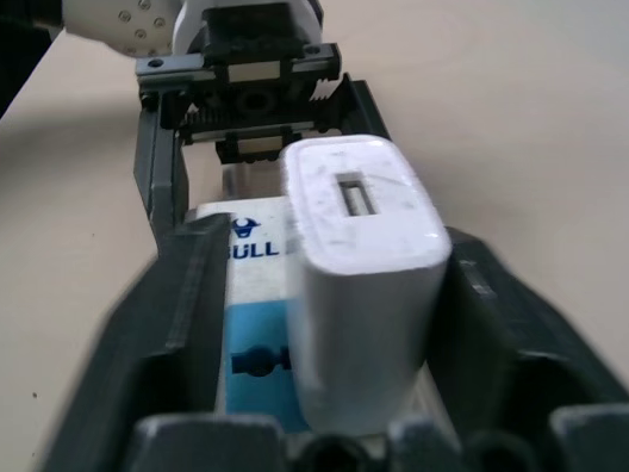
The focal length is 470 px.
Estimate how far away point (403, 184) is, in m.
0.08
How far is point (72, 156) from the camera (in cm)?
26.6
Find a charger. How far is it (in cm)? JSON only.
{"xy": [363, 271], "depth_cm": 7.0}
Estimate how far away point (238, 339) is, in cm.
10.6
